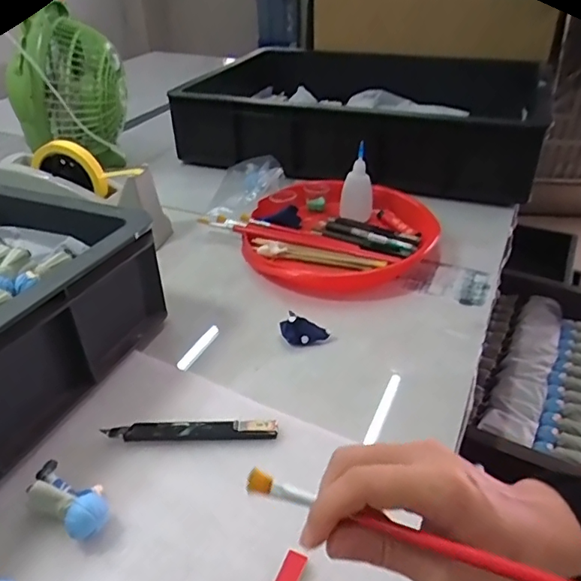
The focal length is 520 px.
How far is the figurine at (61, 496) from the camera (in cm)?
36.4
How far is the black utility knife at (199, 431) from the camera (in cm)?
42.2
